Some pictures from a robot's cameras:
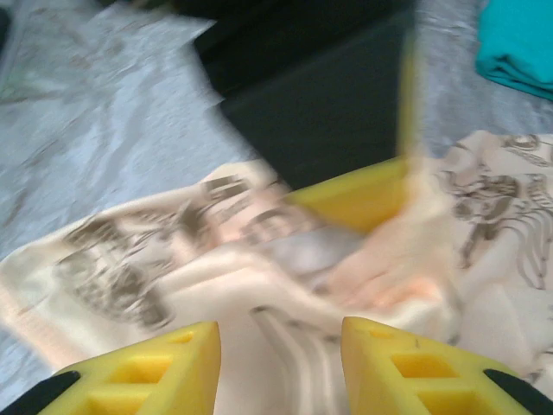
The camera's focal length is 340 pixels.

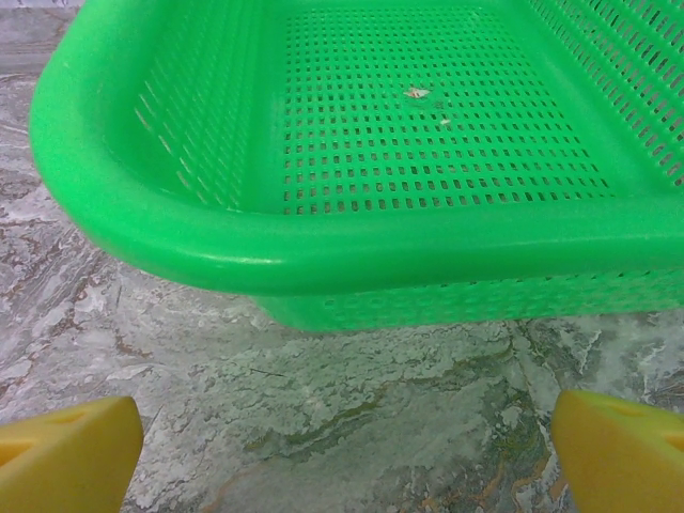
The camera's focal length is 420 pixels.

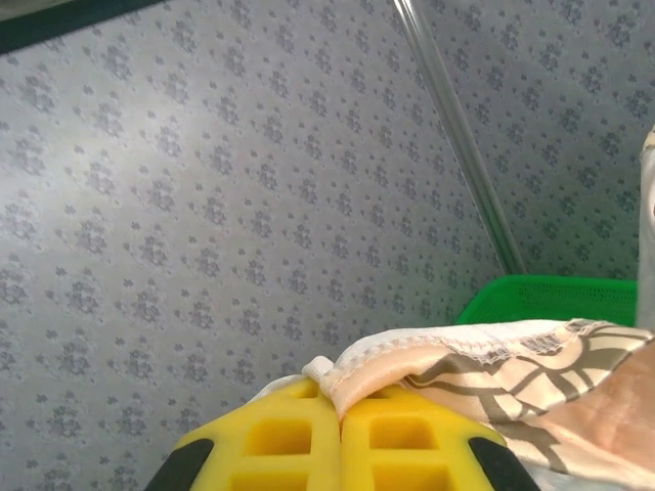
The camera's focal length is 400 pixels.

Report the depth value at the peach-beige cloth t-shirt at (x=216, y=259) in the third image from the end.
Close to 12.8 centimeters.
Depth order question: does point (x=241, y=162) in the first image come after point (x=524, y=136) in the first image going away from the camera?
No
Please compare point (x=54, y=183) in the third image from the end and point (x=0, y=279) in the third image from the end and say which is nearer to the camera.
Point (x=0, y=279) in the third image from the end is nearer the lens.
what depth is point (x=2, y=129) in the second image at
Its depth is about 24.6 centimeters.
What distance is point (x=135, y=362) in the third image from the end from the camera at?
Estimated at 7.1 centimeters.
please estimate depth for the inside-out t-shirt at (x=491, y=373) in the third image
Around 8.4 centimeters.
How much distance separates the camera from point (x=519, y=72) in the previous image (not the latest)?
I'd estimate 27.6 centimeters.
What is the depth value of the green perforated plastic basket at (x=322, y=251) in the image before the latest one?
Roughly 7.3 centimeters.
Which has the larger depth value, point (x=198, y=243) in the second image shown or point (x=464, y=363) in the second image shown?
The more distant is point (x=464, y=363) in the second image shown.
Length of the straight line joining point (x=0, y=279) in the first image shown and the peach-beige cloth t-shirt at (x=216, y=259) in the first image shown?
Looks like 13.0 centimeters.
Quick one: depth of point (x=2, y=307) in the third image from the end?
16.6 centimeters or so.
